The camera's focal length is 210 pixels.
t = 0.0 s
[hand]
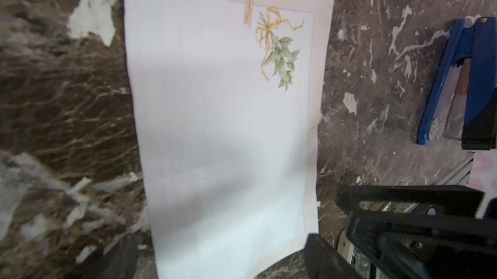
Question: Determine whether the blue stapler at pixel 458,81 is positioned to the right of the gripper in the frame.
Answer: yes

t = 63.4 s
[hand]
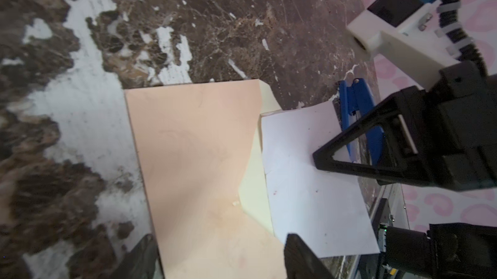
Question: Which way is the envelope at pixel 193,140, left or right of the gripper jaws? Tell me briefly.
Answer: Left.

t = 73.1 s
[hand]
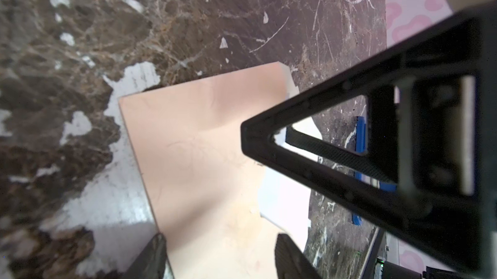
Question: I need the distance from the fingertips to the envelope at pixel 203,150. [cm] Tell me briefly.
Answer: Around 4.4cm to the envelope at pixel 203,150.

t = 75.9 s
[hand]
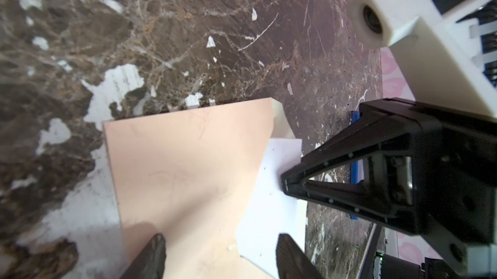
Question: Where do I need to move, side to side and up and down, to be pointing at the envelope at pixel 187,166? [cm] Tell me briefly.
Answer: Go 1.6cm to the left and 2.1cm up.

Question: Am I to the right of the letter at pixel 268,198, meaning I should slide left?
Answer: no

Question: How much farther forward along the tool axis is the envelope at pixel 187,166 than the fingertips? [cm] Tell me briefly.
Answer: Roughly 2.8cm ahead of the tips.

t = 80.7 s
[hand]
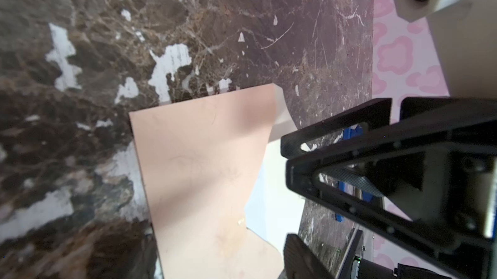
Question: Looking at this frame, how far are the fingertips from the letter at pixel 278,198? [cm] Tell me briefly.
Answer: My estimate: 10.5cm.

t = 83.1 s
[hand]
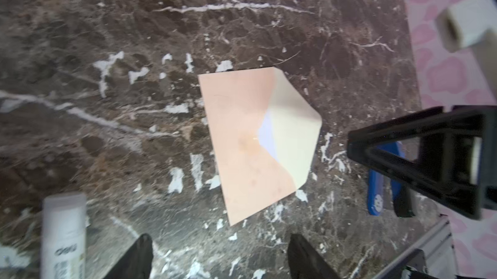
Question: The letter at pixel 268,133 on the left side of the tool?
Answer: no

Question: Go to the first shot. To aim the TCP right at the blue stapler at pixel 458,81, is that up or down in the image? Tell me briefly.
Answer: Up, as the camera sees it.

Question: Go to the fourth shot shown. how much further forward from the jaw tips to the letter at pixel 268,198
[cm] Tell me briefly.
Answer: About 5.6cm.

